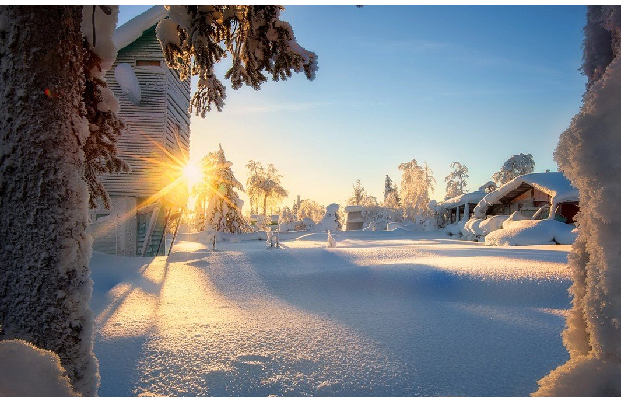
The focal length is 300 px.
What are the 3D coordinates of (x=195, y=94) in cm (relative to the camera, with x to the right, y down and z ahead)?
(-173, -156, 452)

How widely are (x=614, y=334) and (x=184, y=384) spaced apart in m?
3.00

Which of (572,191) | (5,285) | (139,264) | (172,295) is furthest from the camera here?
(572,191)

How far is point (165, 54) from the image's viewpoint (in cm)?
395

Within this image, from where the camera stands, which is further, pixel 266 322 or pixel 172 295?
pixel 172 295

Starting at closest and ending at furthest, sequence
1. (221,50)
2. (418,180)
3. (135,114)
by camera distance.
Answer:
(221,50)
(135,114)
(418,180)

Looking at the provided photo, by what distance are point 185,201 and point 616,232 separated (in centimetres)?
1498

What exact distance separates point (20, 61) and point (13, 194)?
928mm

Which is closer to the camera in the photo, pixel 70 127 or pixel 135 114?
pixel 70 127

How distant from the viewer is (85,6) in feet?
8.36

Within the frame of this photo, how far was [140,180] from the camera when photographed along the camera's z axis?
1130 centimetres

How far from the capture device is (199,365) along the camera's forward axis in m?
2.99

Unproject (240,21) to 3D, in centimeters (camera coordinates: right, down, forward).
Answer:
(-87, -220, 373)

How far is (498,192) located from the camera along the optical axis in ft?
67.5

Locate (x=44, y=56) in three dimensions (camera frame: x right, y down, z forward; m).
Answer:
(-1.87, -1.00, 2.11)

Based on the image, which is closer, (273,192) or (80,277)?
(80,277)

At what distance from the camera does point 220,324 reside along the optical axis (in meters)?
4.08

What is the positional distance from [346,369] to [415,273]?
3605 mm

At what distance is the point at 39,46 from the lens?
209 centimetres

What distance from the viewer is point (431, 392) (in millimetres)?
2527

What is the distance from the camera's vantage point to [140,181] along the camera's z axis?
37.1 ft

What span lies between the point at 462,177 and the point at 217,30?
4031 centimetres

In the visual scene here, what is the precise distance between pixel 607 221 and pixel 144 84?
13.6 meters
